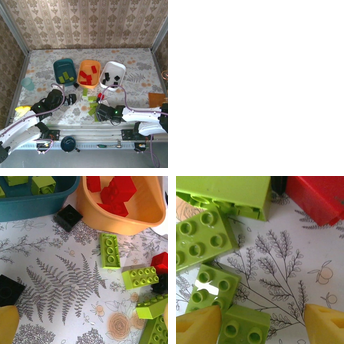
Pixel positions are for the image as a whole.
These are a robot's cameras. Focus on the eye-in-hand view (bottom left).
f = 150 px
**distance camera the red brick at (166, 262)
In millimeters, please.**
275 mm

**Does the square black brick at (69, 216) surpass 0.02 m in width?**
yes

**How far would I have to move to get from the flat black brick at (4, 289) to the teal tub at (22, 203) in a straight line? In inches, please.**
4.1 in

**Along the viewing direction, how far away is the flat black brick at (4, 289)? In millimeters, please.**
169 mm

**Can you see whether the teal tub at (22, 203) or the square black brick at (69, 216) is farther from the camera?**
the square black brick

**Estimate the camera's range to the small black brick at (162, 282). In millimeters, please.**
263 mm

